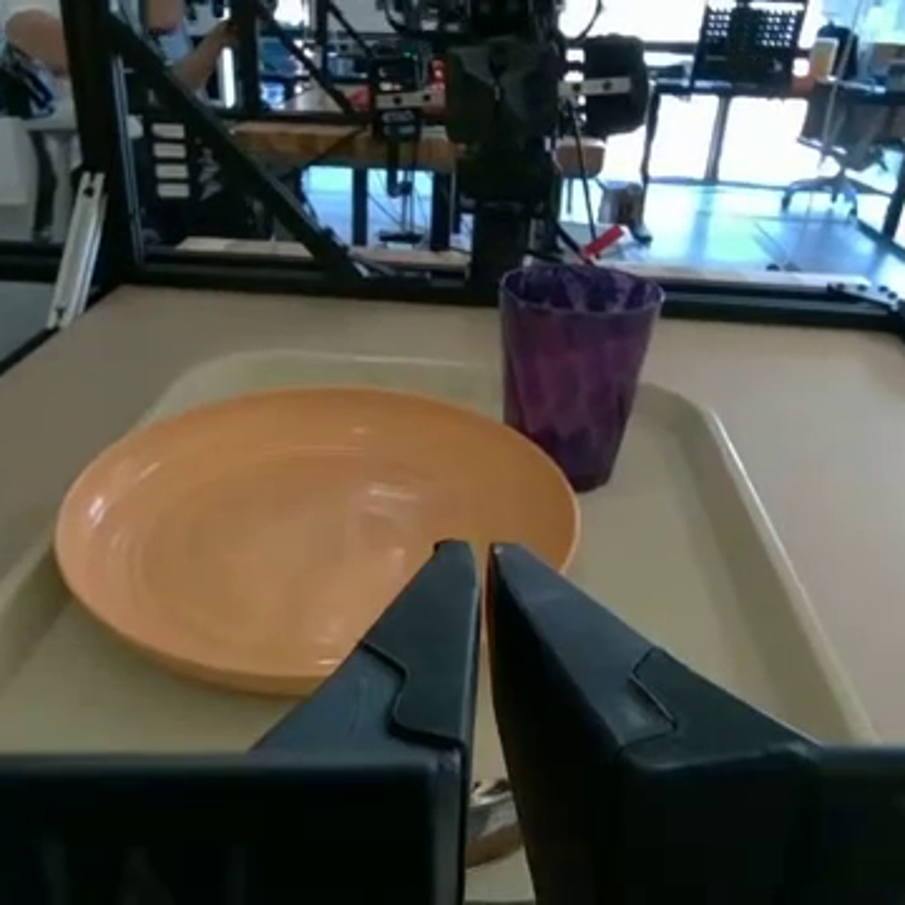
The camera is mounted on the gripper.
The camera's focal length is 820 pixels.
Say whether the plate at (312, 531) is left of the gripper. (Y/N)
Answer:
Y
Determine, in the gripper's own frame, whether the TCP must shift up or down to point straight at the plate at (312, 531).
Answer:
Down
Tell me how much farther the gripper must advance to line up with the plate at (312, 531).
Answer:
Around 30.4 centimeters
